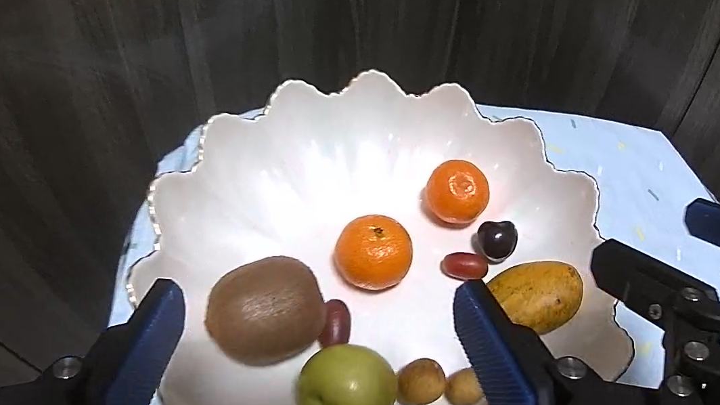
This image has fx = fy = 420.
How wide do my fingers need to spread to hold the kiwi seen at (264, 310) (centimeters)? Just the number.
6.2
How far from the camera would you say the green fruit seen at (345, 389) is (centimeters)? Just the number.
17.1
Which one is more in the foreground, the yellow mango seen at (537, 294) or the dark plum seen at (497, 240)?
yellow mango
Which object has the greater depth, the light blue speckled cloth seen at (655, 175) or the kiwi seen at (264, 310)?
light blue speckled cloth
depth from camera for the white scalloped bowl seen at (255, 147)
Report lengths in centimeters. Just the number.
28.2
